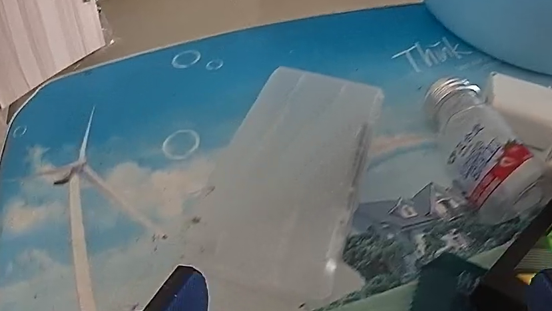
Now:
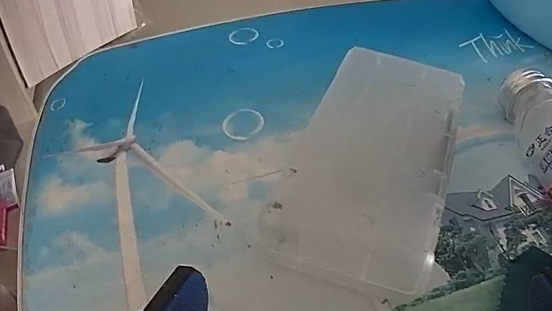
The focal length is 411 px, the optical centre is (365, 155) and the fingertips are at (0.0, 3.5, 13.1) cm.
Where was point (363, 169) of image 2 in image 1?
[274, 184]
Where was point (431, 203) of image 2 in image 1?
[334, 216]
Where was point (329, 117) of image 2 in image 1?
[248, 136]
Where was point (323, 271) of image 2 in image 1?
[245, 279]
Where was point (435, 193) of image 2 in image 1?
[340, 206]
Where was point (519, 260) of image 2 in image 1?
[432, 265]
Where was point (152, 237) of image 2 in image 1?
[100, 252]
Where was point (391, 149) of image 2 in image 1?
[301, 164]
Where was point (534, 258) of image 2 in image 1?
[448, 263]
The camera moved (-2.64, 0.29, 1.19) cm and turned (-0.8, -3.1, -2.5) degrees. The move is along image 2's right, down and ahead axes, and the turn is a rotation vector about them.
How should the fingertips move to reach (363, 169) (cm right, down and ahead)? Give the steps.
Match in image 1: (274, 184)
Lens distortion: small
Without the rotation = (274, 184) rotated by (0.8, 3.1, 2.5) degrees = (296, 174)
Shift in x = 296 − 363 = -67 px
Pixels from centre = 296 − 365 = -69 px
Depth = (focal length × move right − pixels from centre × move ahead) ÷ shift = (411 × (-2.64) − (-69) × 1.19) ÷ (-67) = (-1085.04 − (-82.11)) ÷ (-67) = -1002.93 ÷ (-67) = 15.0 cm
Right of the camera = (x − centre x) × depth ÷ focal length = (363 − 365) × 15.0 ÷ 411 = -0.1 cm
Down from the camera = (y − centre y) × depth ÷ focal length = (169 − 155) × 15.0 ÷ 411 = 0.5 cm
From the fingertips = (right, down, depth) − fingertips = (-0.1, 0.5, 15.0) − (0.0, 3.5, 13.1) = (-0.1, -3.0, 1.9) cm
If I closed now, would that point be between the fingertips? no
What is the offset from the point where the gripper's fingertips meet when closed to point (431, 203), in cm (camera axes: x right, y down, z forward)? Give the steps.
Match in image 1: (334, 216)
Lens distortion: small
Without the rotation = (334, 216) rotated by (0.8, 3.1, 2.5) degrees = (354, 209)
Shift in x = 354 − 431 = -77 px
Pixels from centre = 354 − 365 = -11 px
Depth = (focal length × move right − pixels from centre × move ahead) ÷ shift = (411 × (-2.64) − (-11) × 1.19) ÷ (-77) = (-1085.04 − (-13.09)) ÷ (-77) = -1071.95 ÷ (-77) = 13.9 cm
Right of the camera = (x − centre x) × depth ÷ focal length = (431 − 365) × 13.9 ÷ 411 = 2.2 cm
Down from the camera = (y − centre y) × depth ÷ focal length = (203 − 155) × 13.9 ÷ 411 = 1.6 cm
From the fingertips = (right, down, depth) − fingertips = (2.2, 1.6, 13.9) − (0.0, 3.5, 13.1) = (2.2, -1.9, 0.8) cm
If I closed now, would that point be between the fingertips? maybe
